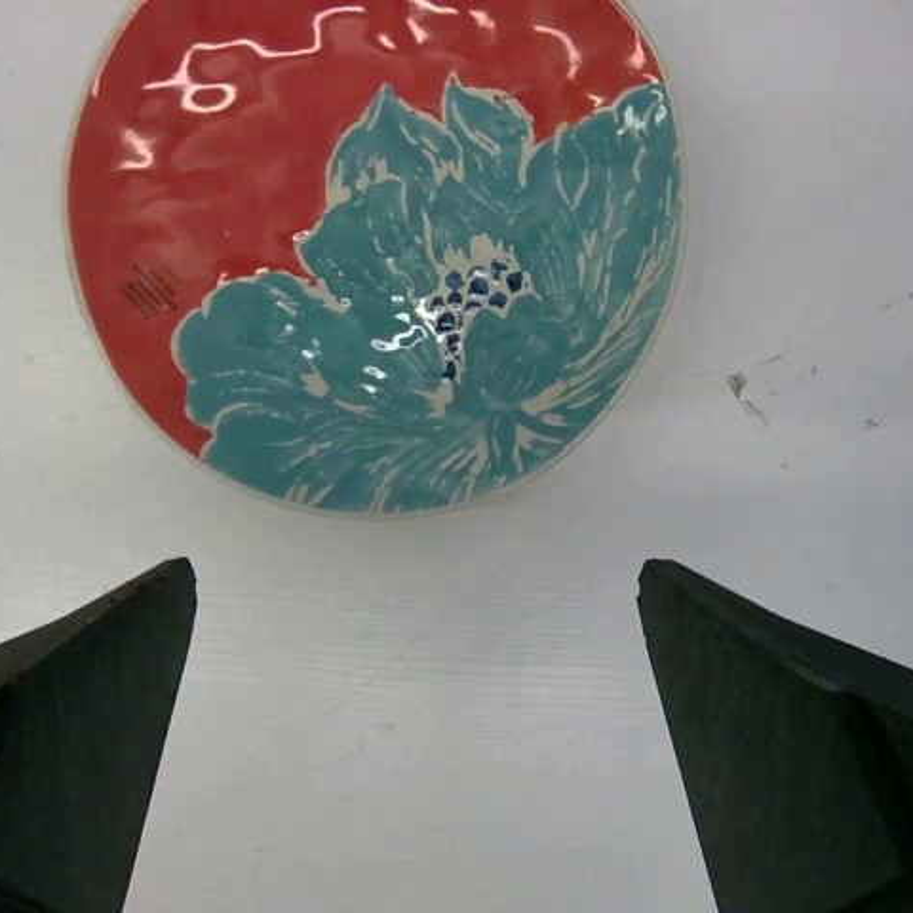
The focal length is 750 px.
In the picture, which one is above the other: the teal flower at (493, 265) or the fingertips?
the teal flower at (493, 265)
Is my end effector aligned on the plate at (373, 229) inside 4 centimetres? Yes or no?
yes
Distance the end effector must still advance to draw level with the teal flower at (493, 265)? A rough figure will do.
around 15 centimetres
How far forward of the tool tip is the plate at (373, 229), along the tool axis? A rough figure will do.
around 16 centimetres
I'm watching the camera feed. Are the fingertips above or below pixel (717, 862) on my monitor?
above
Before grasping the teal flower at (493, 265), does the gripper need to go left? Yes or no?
no
